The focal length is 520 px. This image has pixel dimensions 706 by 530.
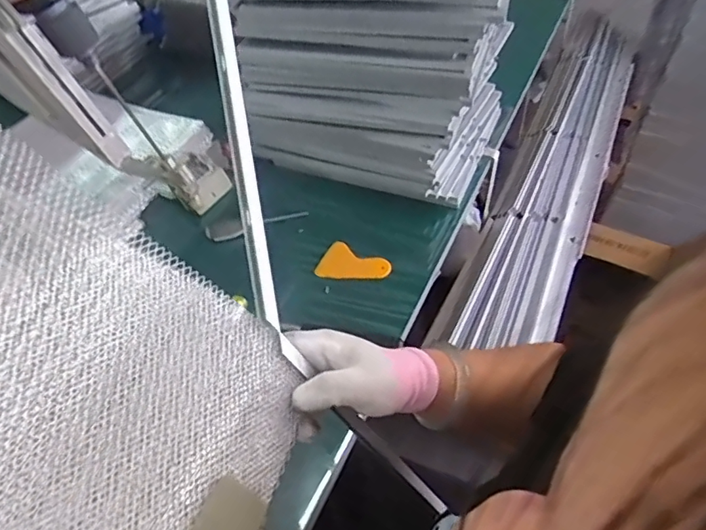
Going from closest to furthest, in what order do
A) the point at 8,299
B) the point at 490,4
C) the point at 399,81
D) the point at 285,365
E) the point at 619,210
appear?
the point at 285,365
the point at 8,299
the point at 490,4
the point at 399,81
the point at 619,210

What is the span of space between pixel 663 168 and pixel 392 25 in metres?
1.118

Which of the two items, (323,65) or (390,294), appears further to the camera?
(390,294)

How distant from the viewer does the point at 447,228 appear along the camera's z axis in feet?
2.787

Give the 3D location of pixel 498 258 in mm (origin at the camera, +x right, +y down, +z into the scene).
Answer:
(295, -14, 1062)

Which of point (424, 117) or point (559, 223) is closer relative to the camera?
point (424, 117)

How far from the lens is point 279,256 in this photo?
3.432 feet

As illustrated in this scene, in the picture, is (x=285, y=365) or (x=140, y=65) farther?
(x=140, y=65)

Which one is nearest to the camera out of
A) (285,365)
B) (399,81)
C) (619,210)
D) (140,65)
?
(285,365)

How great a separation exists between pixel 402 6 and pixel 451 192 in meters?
0.290

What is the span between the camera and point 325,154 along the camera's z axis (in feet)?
2.742

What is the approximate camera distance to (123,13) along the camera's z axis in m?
1.106

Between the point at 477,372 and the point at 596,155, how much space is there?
828mm

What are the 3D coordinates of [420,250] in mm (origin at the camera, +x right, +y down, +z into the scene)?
(115, -25, 887)

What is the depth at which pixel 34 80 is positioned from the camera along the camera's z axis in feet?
1.158

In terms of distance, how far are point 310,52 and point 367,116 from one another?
116 millimetres

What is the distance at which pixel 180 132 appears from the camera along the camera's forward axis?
2.889ft

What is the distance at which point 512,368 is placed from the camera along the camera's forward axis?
1.509 ft

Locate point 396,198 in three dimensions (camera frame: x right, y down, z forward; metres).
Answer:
(0.072, -0.110, 0.867)

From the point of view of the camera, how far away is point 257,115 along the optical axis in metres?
0.813

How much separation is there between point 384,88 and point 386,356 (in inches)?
16.77

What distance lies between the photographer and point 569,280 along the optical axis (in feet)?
3.399

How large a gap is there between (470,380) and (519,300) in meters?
0.711
